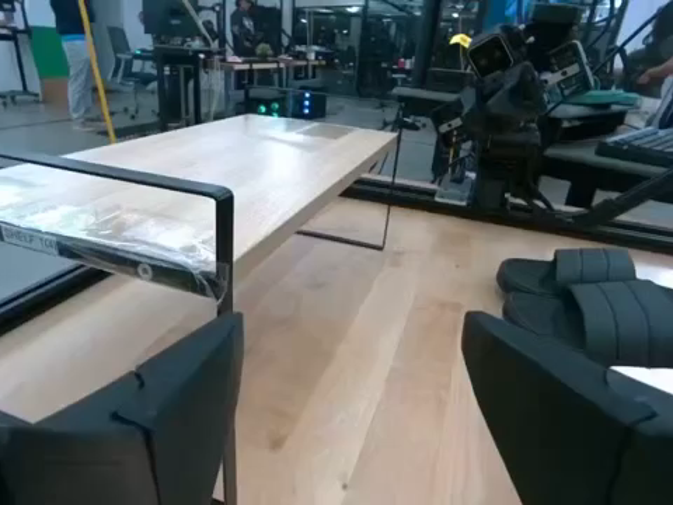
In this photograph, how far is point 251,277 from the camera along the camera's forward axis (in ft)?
1.626

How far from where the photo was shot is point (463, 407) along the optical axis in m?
0.337

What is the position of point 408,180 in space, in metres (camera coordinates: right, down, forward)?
(0.134, -0.135, 0.859)

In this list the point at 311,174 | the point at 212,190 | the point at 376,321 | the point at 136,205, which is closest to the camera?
the point at 212,190

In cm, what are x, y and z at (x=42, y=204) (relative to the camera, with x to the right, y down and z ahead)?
(-15.9, -2.6, 23.7)

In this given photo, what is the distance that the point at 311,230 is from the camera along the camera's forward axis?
24.76 inches

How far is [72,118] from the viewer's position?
4.019 m

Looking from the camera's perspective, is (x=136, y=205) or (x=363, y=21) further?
(x=363, y=21)

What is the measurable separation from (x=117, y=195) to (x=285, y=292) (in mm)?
235

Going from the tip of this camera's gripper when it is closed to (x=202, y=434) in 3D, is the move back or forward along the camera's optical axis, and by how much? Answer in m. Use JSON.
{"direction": "back", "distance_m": 0.033}

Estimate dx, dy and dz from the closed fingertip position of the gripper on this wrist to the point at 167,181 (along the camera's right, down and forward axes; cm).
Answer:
(-7.1, -4.8, 6.4)

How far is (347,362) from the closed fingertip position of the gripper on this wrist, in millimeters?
273

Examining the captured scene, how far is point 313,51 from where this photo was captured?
13.001 ft

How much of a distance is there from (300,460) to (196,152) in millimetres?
250

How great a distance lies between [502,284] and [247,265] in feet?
1.175

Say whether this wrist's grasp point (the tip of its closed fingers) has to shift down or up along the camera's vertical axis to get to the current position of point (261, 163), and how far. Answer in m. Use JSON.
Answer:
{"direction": "up", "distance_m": 0.090}

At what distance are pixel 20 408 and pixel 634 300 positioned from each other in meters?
0.473

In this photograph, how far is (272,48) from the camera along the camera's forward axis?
362.0 cm

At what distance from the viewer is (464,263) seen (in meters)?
0.572

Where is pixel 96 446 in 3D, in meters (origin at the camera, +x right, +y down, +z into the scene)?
(-0.025, 0.020, 0.046)

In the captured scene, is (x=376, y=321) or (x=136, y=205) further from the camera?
(x=376, y=321)

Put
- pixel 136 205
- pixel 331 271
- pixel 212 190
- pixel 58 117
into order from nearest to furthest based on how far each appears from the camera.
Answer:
pixel 212 190 < pixel 136 205 < pixel 331 271 < pixel 58 117

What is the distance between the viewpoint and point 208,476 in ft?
0.266

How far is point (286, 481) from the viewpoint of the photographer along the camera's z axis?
0.871 ft

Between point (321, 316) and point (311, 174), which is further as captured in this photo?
point (321, 316)

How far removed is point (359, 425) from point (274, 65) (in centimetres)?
362.2

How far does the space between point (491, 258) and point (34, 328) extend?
20.10 inches
